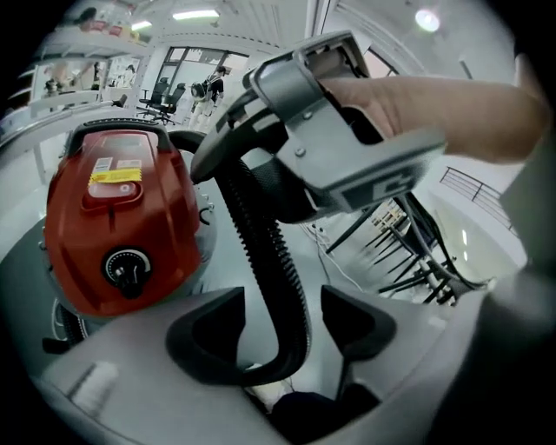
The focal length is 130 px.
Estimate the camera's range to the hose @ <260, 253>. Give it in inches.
~4.0 inches
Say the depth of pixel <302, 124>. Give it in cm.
~6.9 centimetres
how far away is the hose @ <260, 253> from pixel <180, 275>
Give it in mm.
~99 millimetres
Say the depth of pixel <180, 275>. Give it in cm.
~11.5 centimetres
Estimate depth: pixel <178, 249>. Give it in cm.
~11.1 centimetres
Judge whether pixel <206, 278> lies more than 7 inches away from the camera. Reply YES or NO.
YES
